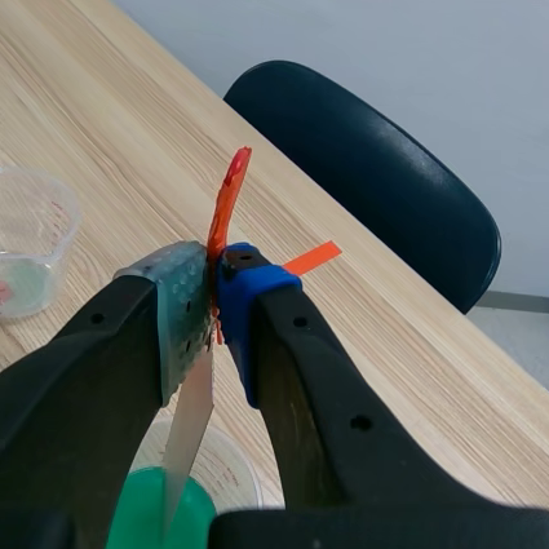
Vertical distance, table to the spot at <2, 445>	298 millimetres
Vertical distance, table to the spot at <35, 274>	67 millimetres
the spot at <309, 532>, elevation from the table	320 millimetres
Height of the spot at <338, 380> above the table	304 millimetres
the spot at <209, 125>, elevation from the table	0 millimetres
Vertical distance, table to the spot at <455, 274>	16 millimetres
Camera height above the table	363 millimetres
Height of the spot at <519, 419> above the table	0 millimetres
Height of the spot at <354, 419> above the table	306 millimetres
